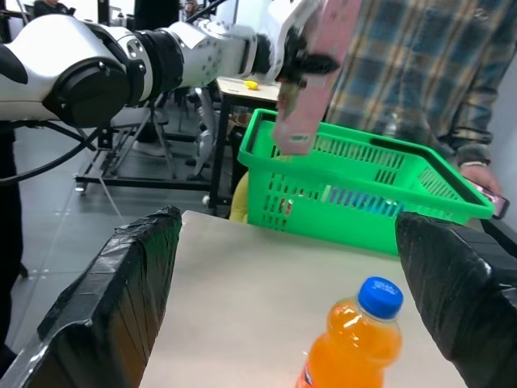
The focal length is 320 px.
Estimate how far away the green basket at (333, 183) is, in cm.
47.8
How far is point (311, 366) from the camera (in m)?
0.246
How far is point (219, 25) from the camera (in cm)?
34.6
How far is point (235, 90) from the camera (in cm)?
117.5
